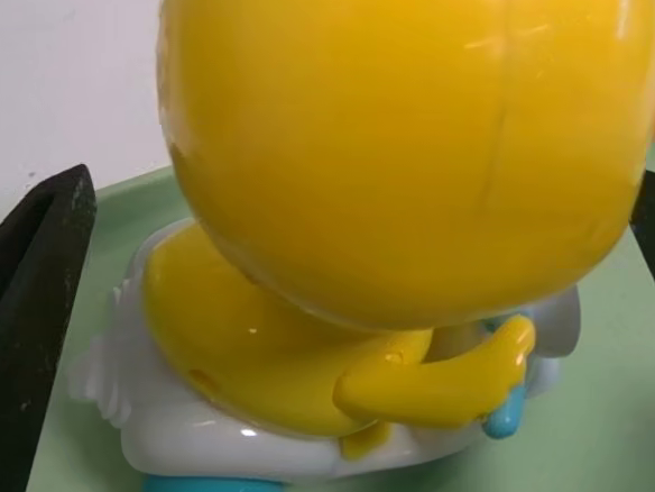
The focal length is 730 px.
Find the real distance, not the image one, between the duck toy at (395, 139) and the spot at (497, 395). 0.058 m
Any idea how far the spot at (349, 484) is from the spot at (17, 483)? 0.076 m
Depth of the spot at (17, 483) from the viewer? 0.087 m
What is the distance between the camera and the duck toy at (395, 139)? 0.058 m
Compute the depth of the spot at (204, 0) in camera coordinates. 0.059 m
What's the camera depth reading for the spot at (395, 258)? 0.064 m
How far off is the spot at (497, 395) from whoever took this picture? 0.104 m
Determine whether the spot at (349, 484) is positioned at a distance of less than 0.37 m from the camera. yes
